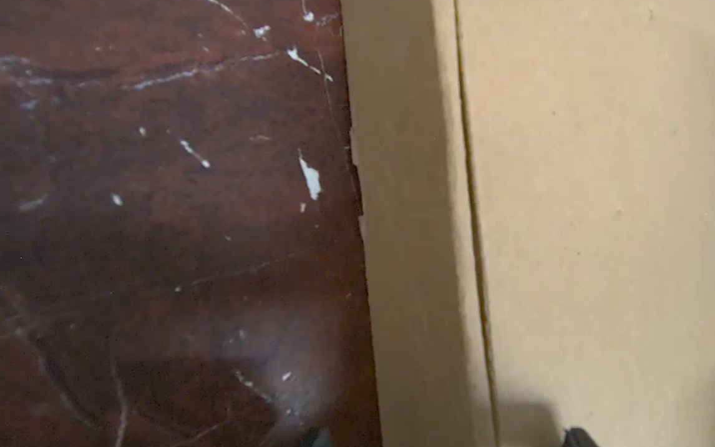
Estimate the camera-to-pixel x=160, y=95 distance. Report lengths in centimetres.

Approximately 11.1 centimetres.

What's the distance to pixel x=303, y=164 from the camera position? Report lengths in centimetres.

Close to 12.3 centimetres.

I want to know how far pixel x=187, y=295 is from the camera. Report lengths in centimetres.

Approximately 11.1 centimetres.

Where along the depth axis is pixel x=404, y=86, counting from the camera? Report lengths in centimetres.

The camera is 10.0 centimetres from pixel x=404, y=86.

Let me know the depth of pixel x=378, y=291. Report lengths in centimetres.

Somewhere near 12.1 centimetres.

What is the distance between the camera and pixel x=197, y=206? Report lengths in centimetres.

It's 11.2 centimetres away.

